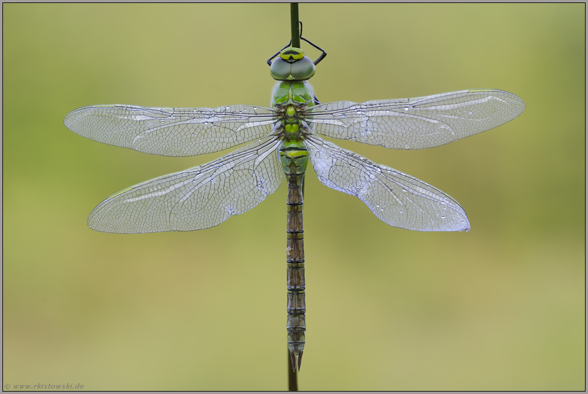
(1) Actual length of the dragonfly, please. (Unit: mm) Just the number.
Solution: 104
(2) Give me the range from the camera to the dragonfly. (Unit: mm) Just the number.
Solution: 123
